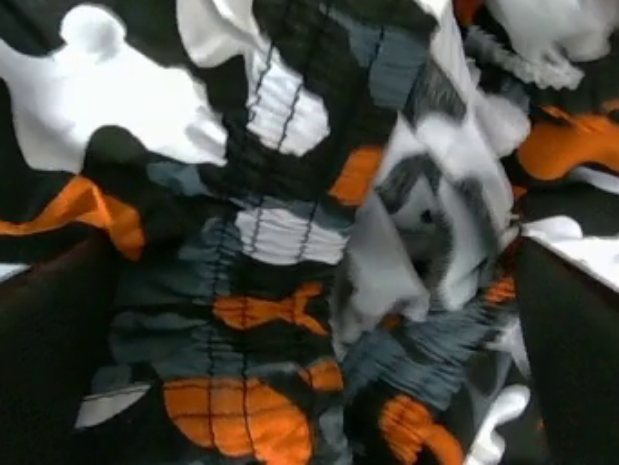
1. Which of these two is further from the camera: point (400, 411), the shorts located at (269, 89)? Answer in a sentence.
Seen from the camera, of point (400, 411) and the shorts located at (269, 89) the further one is point (400, 411).
